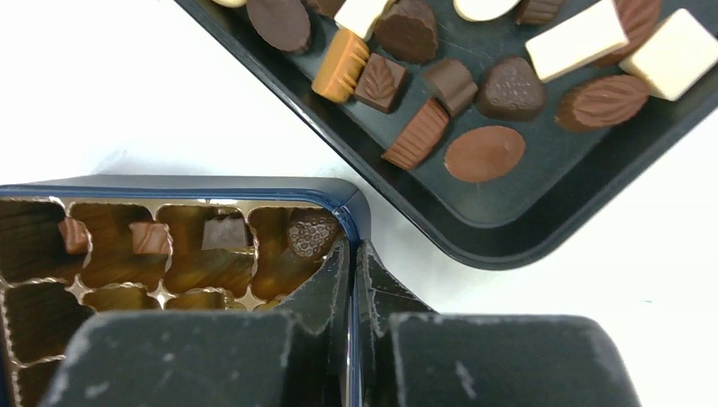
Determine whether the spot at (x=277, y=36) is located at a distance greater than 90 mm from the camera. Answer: yes
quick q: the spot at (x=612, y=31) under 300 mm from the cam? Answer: yes
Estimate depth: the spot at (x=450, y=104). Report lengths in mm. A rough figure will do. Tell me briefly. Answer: It's roughly 165 mm from the lens.
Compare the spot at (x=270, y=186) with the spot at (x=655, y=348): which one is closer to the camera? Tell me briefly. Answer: Should be the spot at (x=270, y=186).
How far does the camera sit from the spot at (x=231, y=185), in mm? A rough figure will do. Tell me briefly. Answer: 162 mm.
